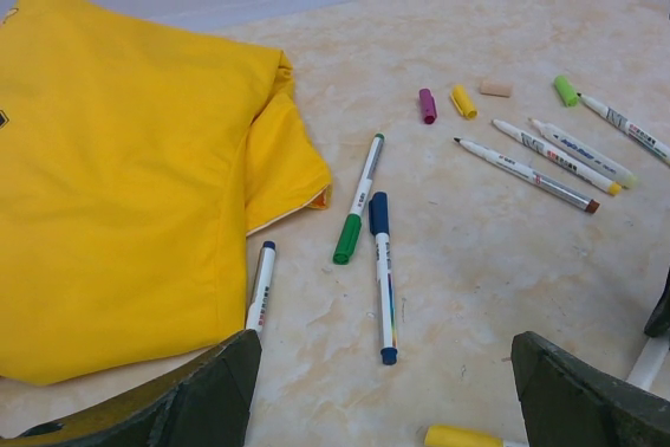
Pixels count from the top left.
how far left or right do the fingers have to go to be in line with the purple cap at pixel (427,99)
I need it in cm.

3.6 to the right

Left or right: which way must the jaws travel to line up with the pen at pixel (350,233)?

left

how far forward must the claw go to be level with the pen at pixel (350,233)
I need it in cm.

15.9

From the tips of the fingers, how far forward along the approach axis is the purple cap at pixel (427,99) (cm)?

33.1

